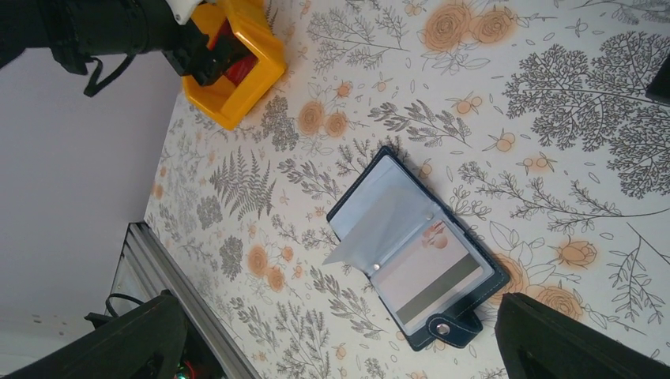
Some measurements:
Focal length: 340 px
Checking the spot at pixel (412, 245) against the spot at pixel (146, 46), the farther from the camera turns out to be the spot at pixel (146, 46).
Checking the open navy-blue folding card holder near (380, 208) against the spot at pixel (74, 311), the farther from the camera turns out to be the spot at pixel (74, 311).
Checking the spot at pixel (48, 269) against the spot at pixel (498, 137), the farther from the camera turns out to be the spot at pixel (48, 269).
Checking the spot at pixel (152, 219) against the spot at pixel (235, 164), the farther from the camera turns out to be the spot at pixel (152, 219).
